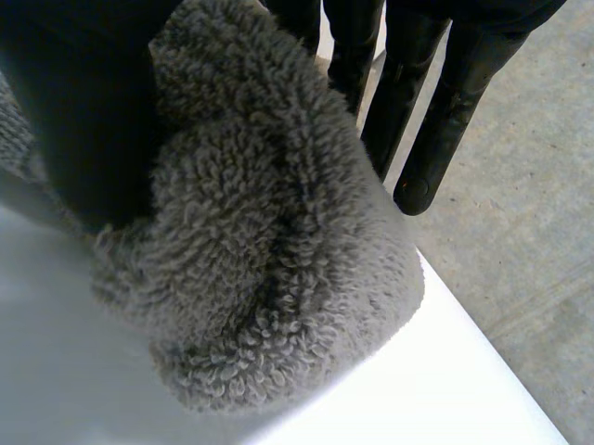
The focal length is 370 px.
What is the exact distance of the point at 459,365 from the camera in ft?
1.09

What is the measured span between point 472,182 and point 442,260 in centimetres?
14.3

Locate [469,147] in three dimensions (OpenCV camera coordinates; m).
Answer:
(0.307, -0.126, 0.638)

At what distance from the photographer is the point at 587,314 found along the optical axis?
48.7 cm

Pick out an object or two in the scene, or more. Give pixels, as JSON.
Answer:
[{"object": "grey towel", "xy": [269, 269]}]

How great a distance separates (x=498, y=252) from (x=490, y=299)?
7.5cm

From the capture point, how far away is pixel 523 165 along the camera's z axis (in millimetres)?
577

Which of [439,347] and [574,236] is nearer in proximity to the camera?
[439,347]

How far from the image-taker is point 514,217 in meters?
0.57

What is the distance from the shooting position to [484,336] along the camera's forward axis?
0.55 meters

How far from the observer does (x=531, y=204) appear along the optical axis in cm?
55.8

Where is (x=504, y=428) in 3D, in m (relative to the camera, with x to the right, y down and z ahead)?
(0.176, 0.175, 0.302)

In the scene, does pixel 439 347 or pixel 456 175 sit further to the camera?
pixel 456 175

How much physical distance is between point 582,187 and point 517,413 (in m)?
0.35

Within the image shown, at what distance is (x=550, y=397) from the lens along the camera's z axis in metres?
0.49

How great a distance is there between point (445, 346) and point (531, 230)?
1.055 ft

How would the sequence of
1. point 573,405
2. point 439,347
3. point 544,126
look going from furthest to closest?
point 544,126, point 573,405, point 439,347

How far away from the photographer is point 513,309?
540mm
